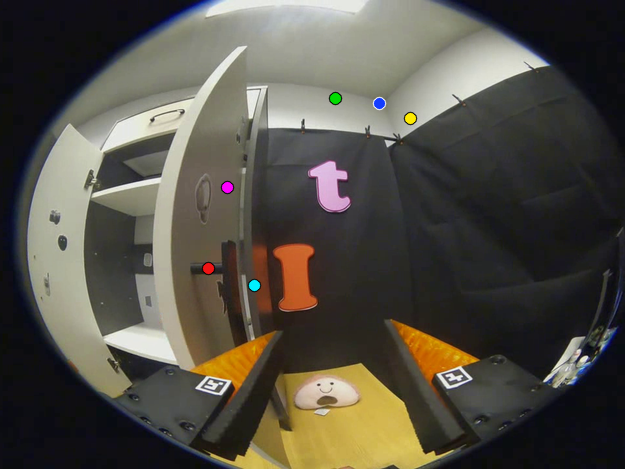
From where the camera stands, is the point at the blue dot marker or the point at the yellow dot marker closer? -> The point at the yellow dot marker.
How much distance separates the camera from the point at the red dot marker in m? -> Around 0.14 metres.
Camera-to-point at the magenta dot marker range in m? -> Around 0.27 metres.
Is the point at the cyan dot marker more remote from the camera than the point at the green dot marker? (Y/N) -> N.
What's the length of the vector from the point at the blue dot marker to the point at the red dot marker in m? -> Around 2.32 metres.
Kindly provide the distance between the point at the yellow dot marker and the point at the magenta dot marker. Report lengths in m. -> Around 1.81 metres.
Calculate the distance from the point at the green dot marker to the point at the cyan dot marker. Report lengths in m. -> Around 2.00 metres.
